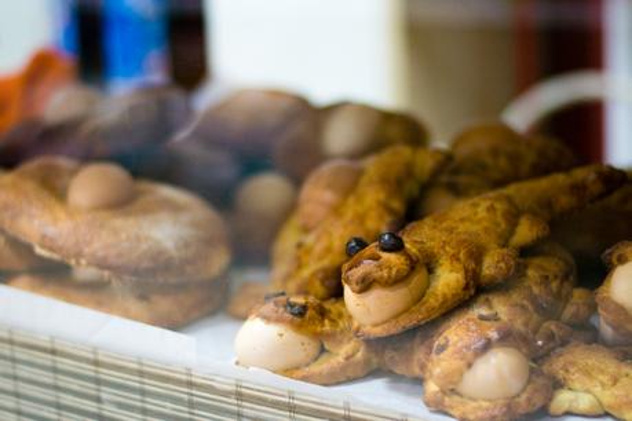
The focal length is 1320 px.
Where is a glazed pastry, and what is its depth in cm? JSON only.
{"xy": [461, 251], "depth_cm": 71.7}
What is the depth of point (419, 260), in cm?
70.0
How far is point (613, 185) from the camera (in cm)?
77.8
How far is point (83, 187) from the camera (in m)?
0.89
